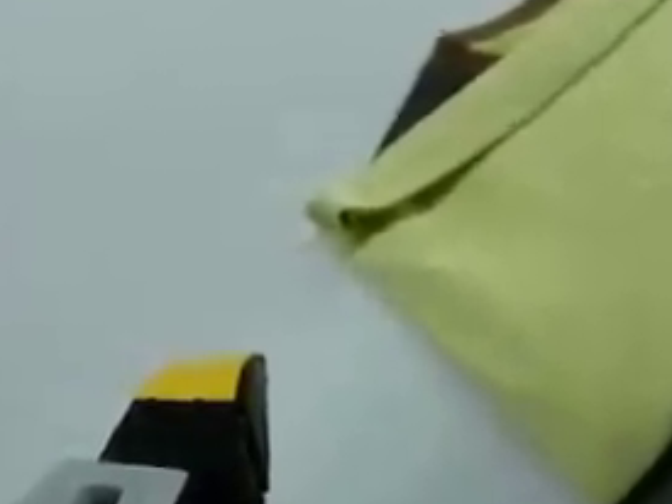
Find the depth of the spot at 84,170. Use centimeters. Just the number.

32.4

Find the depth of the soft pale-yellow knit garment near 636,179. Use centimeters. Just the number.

20.3

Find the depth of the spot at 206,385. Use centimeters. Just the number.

10.2

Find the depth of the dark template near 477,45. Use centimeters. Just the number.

27.0

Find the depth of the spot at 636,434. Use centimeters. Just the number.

15.8

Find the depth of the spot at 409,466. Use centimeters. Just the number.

19.3

